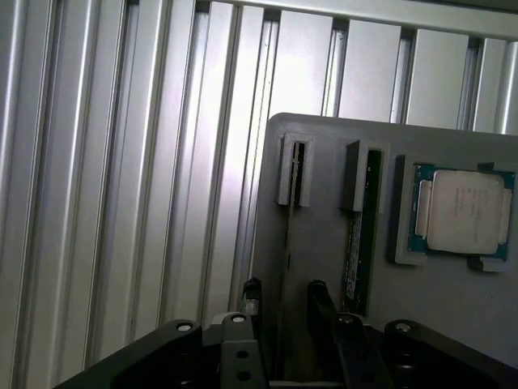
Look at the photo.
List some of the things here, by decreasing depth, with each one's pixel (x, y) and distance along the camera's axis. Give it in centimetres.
- gray plastic tray: [473, 302], 17.7 cm
- computer processor chip: [467, 212], 16.2 cm
- green RAM module: [356, 276], 16.0 cm

